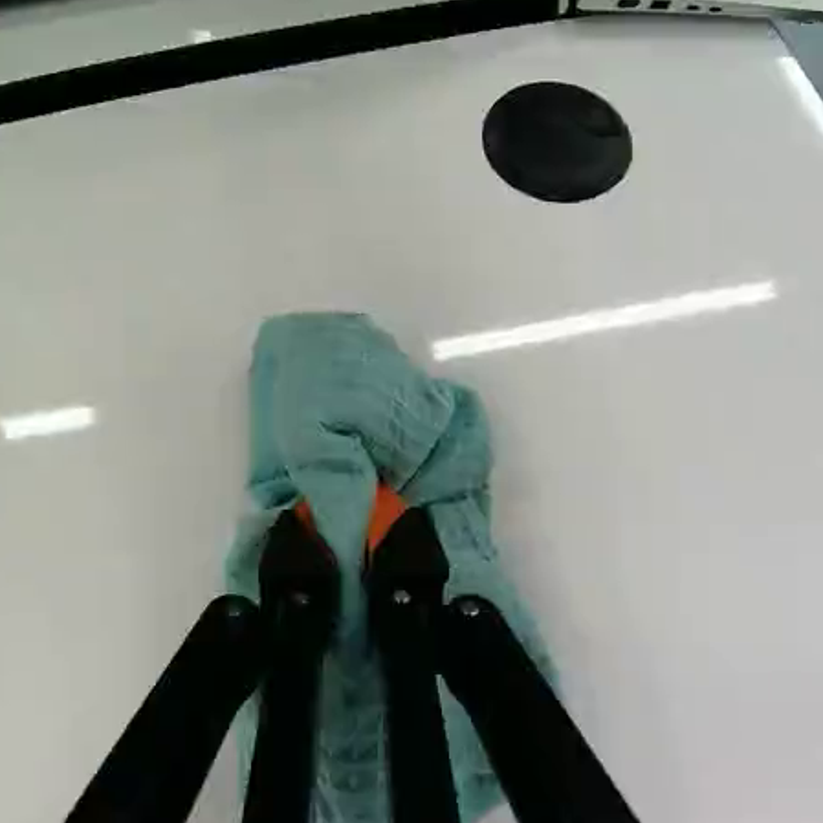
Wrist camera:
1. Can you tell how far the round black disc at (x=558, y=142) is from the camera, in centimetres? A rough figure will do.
Roughly 27 centimetres.
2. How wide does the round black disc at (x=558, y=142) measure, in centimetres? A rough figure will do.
I'd estimate 9 centimetres.
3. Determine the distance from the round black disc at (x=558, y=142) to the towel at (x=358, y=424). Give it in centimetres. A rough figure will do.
About 24 centimetres, straight-line.
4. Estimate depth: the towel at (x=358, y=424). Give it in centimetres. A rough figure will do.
Around 15 centimetres.
